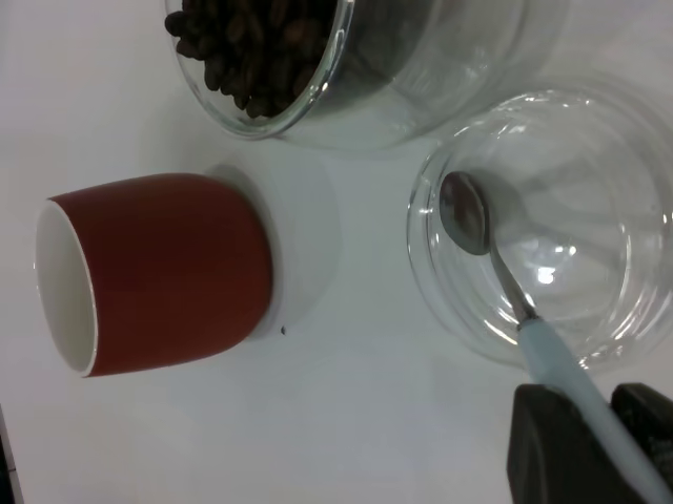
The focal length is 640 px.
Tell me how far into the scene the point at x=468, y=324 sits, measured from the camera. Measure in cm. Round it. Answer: It's about 23 cm away.
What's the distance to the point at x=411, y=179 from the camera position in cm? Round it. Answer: Approximately 24 cm.
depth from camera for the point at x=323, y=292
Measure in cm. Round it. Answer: I'd say 29 cm.
